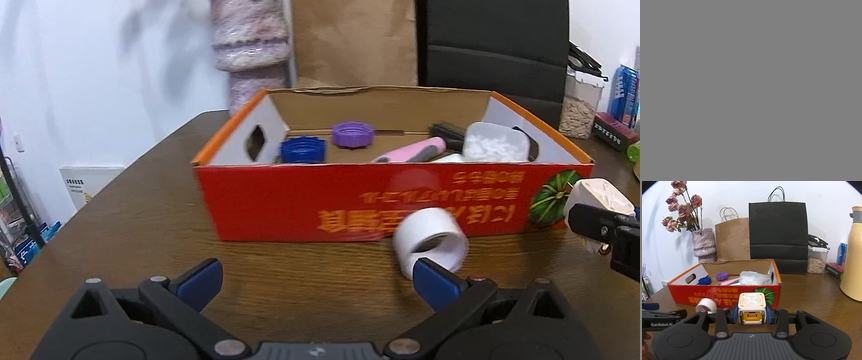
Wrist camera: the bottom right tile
- point (729, 295)/point (784, 224) closer to camera: point (729, 295)
- the red box at (724, 295)/point (835, 248) closer to camera: red box at (724, 295)
- point (731, 220)/point (809, 303) closer to camera: point (809, 303)
- point (804, 208) depth (inches): 12.1
